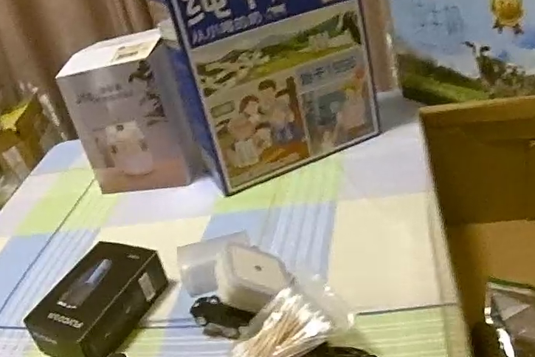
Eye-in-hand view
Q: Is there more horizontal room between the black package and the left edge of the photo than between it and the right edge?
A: no
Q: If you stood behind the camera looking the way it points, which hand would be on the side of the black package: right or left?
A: left
